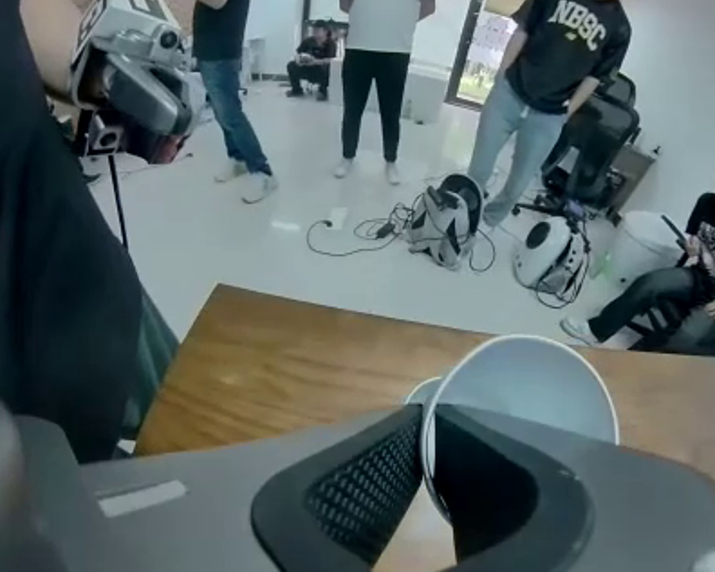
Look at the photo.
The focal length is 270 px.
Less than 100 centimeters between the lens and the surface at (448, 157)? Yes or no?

no

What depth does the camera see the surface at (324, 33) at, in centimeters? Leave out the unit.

296.3

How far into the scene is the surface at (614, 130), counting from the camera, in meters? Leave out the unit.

0.886

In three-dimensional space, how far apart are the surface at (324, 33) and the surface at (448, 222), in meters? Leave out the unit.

3.736

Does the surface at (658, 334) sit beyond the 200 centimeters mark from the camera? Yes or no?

no

